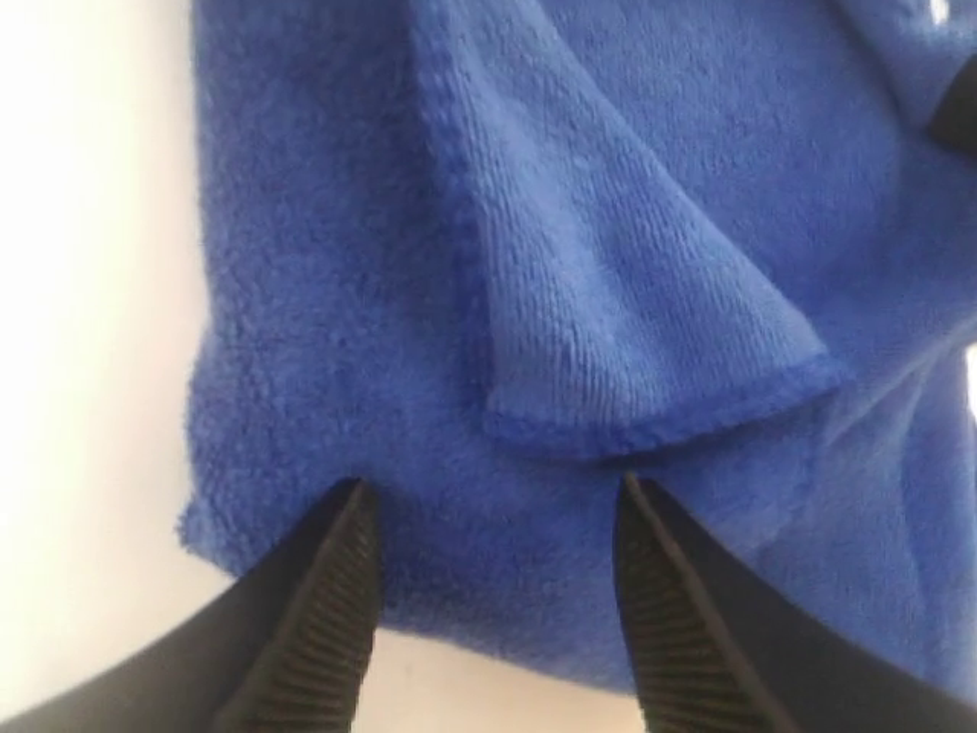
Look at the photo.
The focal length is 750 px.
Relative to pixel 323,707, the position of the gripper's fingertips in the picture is higher.
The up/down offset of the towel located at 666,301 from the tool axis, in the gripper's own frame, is 2.9 cm up.
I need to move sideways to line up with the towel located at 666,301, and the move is 3.2 cm right.
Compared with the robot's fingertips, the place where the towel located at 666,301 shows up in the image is higher.
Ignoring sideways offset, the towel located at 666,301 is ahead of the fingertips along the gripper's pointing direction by 3.1 cm.
